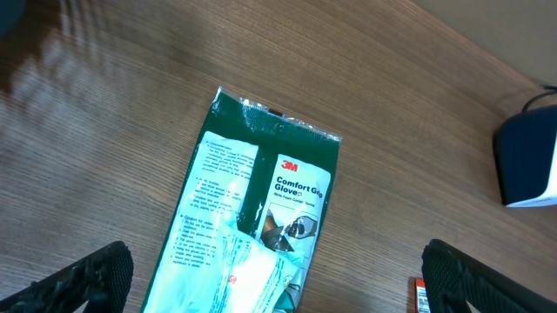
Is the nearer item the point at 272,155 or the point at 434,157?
the point at 272,155

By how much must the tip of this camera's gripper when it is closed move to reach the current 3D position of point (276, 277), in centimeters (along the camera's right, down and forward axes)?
(-0.4, 6.8, 14.3)

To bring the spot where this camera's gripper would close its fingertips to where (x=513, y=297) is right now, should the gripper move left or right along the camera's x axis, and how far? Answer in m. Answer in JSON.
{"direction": "right", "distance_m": 0.052}

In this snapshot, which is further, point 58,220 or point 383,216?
point 383,216

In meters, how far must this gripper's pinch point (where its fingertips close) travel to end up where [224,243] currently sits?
0.15

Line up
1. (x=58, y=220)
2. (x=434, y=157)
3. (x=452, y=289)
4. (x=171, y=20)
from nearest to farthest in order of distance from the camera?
1. (x=452, y=289)
2. (x=58, y=220)
3. (x=171, y=20)
4. (x=434, y=157)

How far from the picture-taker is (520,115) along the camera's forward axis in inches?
13.72

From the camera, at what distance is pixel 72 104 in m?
0.24

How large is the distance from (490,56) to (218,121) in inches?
16.51

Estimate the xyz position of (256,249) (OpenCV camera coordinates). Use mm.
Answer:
(-22, 78, 241)

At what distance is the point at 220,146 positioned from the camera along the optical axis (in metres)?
0.26

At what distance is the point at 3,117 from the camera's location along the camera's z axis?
0.22 meters

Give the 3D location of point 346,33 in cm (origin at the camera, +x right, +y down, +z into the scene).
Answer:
(7.9, -15.3, 34.5)

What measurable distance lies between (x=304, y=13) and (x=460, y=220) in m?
0.31

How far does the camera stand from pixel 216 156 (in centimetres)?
25.4

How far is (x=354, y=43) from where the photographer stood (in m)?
0.34

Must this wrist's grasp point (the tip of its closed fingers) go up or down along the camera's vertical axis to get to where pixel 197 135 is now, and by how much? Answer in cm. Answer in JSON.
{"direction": "up", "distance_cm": 5.5}

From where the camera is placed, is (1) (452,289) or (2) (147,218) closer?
(1) (452,289)

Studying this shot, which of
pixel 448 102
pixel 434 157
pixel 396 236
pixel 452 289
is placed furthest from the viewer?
pixel 448 102

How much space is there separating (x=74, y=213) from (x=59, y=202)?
14mm

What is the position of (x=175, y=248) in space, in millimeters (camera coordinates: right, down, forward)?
(-87, 74, 228)

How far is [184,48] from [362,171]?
22.5cm

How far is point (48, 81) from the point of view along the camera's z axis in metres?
0.24

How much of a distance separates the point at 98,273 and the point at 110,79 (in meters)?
0.23

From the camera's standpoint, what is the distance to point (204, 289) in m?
0.22

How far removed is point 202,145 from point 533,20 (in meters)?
0.45

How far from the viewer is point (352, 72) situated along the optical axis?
0.34 m
